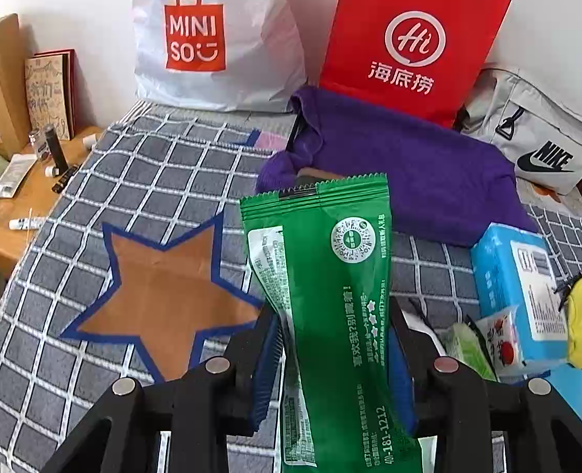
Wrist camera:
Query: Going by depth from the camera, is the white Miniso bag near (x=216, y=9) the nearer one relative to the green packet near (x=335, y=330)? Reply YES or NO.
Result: NO.
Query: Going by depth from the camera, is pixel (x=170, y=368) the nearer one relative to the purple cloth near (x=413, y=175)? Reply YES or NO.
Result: YES.
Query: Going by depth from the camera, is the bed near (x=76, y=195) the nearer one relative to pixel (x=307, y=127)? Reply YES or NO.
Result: YES.
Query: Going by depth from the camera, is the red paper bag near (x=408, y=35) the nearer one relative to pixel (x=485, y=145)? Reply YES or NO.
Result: YES.
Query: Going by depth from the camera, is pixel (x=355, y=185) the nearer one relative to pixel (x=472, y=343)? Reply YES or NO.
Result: YES.
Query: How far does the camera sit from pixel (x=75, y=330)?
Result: It's about 0.223 metres away.
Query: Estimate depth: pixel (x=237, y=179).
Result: It's roughly 0.354 metres from the lens.
